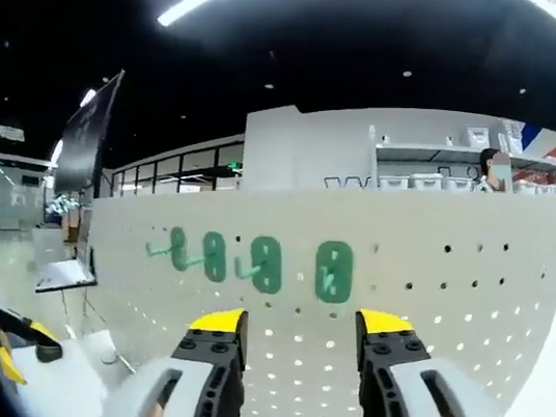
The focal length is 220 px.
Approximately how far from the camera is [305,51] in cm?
180.8

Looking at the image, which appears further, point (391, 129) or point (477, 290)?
point (391, 129)

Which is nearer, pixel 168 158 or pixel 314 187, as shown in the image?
pixel 314 187

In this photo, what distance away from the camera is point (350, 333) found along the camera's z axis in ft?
0.441

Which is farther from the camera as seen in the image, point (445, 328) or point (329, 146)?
point (329, 146)

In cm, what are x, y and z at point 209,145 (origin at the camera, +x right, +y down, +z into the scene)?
(-134.7, -120.4, 398.3)

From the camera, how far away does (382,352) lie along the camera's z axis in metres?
0.068

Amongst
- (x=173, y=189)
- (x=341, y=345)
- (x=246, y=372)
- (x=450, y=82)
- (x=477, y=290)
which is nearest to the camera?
(x=477, y=290)

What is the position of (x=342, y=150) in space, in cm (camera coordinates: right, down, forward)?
(79.2, -71.5, 256.4)

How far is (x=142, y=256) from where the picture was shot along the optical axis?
24.1 centimetres

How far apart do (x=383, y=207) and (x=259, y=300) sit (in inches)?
4.60

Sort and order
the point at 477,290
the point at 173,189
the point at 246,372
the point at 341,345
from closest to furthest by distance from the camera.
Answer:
the point at 477,290, the point at 341,345, the point at 246,372, the point at 173,189

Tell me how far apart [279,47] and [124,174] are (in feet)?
17.310

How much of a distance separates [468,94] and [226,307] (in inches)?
123.63

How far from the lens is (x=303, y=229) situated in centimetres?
15.3

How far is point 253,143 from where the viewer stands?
2.891m

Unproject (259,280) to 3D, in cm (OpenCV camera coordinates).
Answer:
(-1.5, 5.6, 16.6)

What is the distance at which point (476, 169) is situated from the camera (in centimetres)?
186.2

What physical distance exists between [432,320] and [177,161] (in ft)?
16.041

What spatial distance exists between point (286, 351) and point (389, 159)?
2.402m

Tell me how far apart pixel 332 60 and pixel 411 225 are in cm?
240.0

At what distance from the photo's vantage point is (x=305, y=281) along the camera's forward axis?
0.151 metres

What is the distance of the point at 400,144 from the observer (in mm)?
1788
